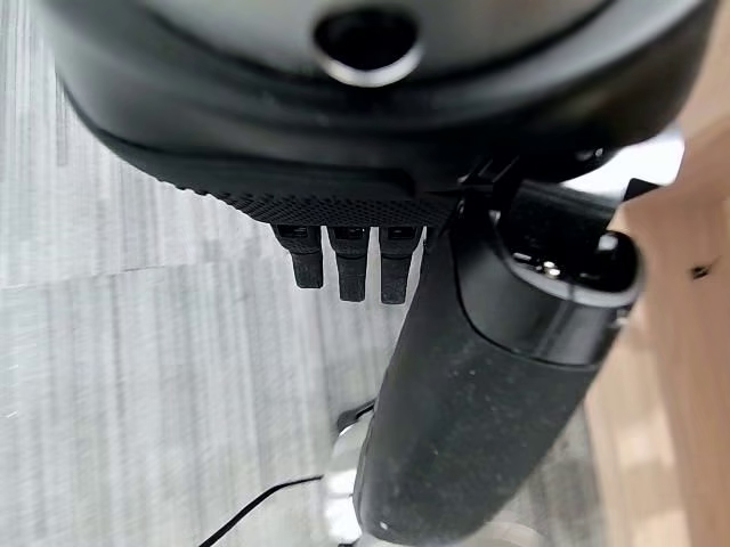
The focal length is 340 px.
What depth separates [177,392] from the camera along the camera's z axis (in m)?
0.607

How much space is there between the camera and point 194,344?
623mm

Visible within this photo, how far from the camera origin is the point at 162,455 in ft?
1.932

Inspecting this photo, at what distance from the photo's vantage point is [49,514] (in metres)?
0.548

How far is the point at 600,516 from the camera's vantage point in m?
0.663

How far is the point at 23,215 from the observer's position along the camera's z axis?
2.019 ft

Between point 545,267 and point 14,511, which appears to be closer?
point 545,267

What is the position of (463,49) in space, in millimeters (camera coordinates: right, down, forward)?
(10, -29, 42)

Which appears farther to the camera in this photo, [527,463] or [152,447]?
[152,447]

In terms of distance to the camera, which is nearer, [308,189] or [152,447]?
[308,189]

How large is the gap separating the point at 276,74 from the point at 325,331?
631 mm

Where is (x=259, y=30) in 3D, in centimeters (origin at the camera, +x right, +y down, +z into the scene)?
(-1.4, -3.0, 4.0)

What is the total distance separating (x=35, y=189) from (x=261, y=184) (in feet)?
2.783

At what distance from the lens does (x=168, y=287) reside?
631 mm

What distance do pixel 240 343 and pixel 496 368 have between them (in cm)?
65.0

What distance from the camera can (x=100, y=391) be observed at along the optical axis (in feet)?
1.935

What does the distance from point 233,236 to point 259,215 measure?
2.056 ft

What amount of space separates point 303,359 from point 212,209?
13.26 inches

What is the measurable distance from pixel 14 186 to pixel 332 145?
89.2 centimetres

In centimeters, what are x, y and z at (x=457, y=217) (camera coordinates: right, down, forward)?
(1.3, -1.2, 5.9)

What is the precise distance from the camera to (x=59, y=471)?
1.841 ft
